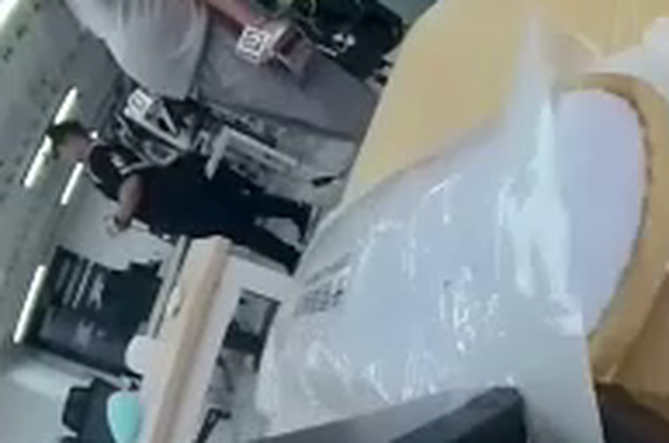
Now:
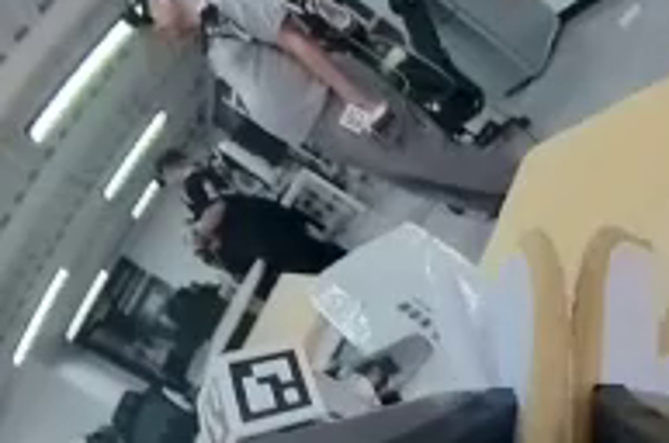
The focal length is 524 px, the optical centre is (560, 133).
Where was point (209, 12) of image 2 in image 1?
out of view
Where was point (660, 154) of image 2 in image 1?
out of view
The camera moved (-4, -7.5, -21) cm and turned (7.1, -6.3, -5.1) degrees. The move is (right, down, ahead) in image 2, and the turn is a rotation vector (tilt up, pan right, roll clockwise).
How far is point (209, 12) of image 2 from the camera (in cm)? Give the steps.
In image 1: out of view, so can't triangulate
Estimated depth: about 155.4 cm
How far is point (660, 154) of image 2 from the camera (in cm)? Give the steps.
In image 1: out of view, so can't triangulate
Estimated depth: about 48.3 cm
